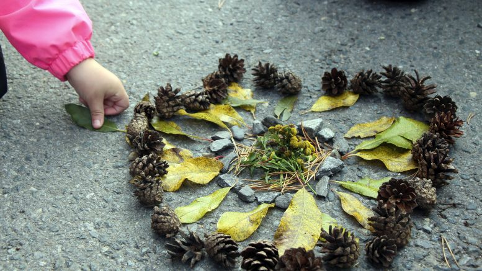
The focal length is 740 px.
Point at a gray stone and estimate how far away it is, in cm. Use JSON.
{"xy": [329, 167], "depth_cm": 86.0}
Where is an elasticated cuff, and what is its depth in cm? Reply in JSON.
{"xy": [71, 59], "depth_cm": 90.5}
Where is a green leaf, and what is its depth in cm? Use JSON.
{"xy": [397, 134], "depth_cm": 89.6}
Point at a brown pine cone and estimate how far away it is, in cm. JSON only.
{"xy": [397, 195], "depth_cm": 79.0}
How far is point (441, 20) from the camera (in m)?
1.12
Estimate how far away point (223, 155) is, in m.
0.90
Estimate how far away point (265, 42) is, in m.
1.10
